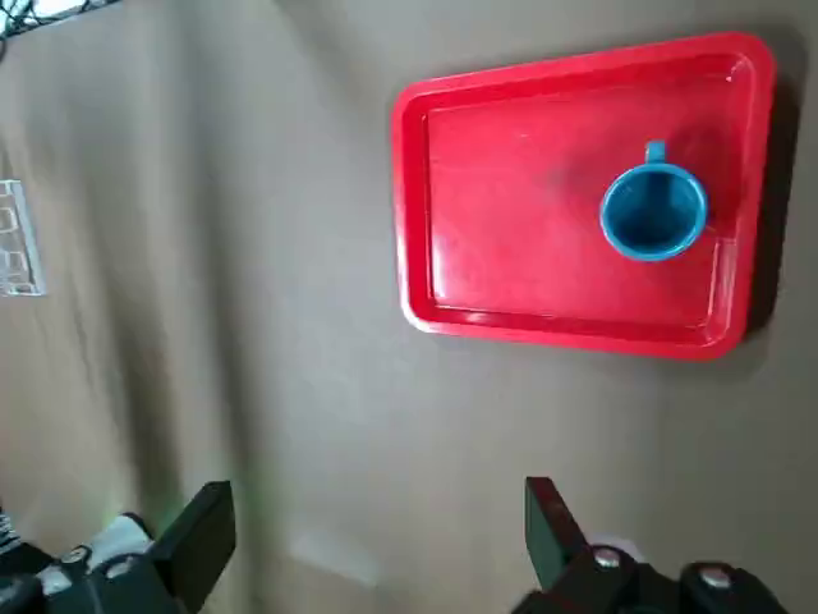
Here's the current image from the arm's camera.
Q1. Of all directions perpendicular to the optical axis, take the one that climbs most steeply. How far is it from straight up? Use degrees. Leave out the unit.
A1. 58

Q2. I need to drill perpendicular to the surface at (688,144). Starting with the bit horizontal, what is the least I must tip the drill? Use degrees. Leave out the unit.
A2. 90

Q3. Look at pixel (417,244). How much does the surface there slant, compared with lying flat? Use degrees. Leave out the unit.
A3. 61

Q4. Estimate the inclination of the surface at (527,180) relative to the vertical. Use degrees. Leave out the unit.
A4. 89

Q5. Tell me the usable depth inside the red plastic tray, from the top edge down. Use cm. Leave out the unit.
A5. 3.1

